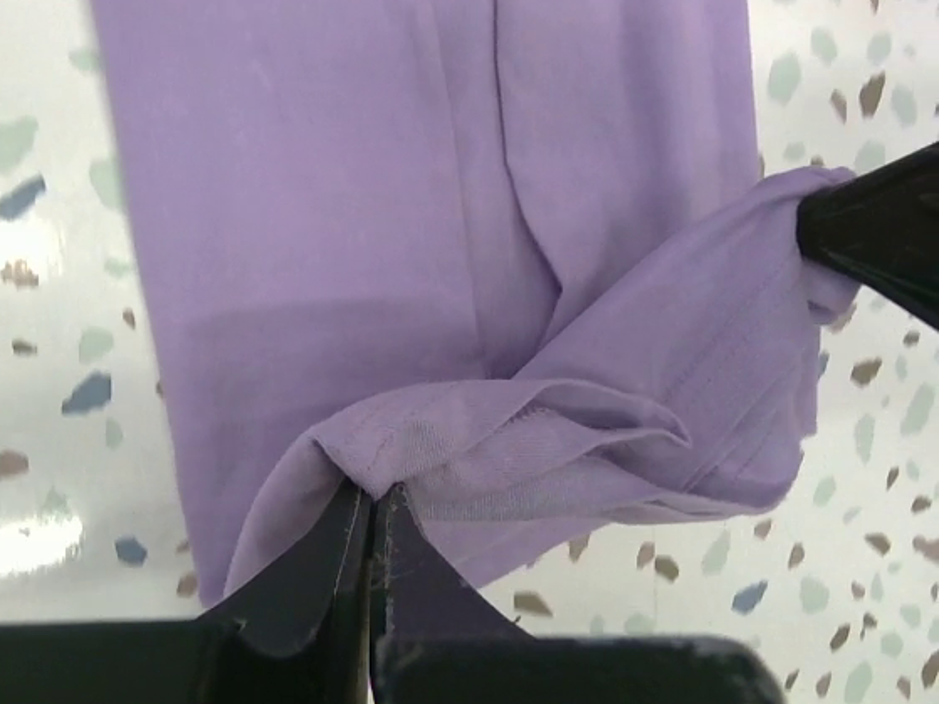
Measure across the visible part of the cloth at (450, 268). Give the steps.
Actual size ≈ 19.1 cm
Opposite edges: (144, 290), (794, 245)
Size in pixels = √((794 - 144)² + (290 - 245)²) = 652 px
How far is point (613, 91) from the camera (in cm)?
23.7
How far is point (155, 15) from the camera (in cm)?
18.9
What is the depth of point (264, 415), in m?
0.207
